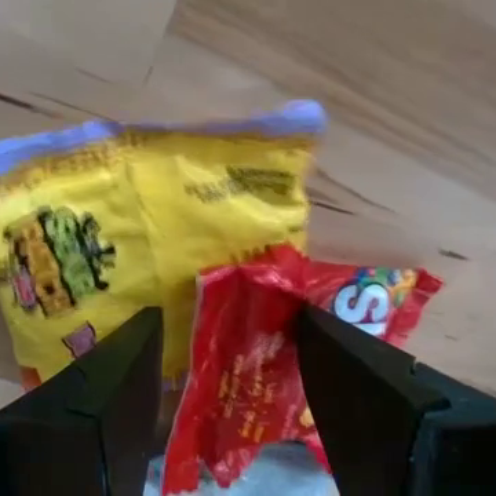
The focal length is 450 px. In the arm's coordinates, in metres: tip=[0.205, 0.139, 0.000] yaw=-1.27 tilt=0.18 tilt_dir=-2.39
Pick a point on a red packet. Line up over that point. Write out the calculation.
Red packet: pixel (247, 372)
Spot straight below the gripper: (236, 324)
Gap right in the image ≈ 0.002 m
Gap up in the image ≈ -0.010 m
Image right, in the arm's axes = (cos(yaw), sin(yaw)) = (cos(-1.27), sin(-1.27)) = (0.296, -0.955)
Image up, in the arm's axes = (-sin(yaw), cos(yaw)) = (0.955, 0.296)
Move = gap right * image right + gap up * image up = 0.002 * (0.296, -0.955) + (-0.010) * (0.955, 0.296) = (-0.009, -0.005) m
Goal = tip + move = (0.205, 0.139) + (-0.009, -0.005) = (0.196, 0.134) m
Distance to move = sqrt((-0.009)^2 + (-0.005)^2) = 0.010 m
Already lined up (within 0.02 m)? 0.010 < 0.02, so yes
